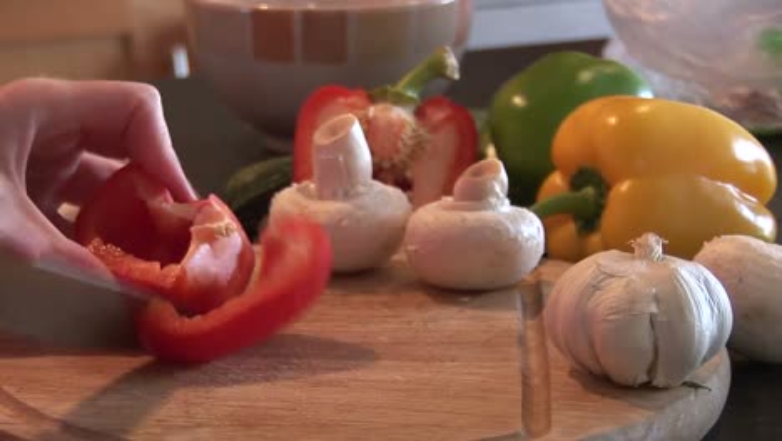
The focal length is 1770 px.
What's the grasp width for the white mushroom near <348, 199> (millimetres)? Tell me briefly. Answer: 47 mm or so.
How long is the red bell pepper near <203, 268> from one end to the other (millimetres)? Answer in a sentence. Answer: My estimate is 82 mm.
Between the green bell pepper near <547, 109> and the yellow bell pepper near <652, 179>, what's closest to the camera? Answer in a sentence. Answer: It looks like the yellow bell pepper is nearer.
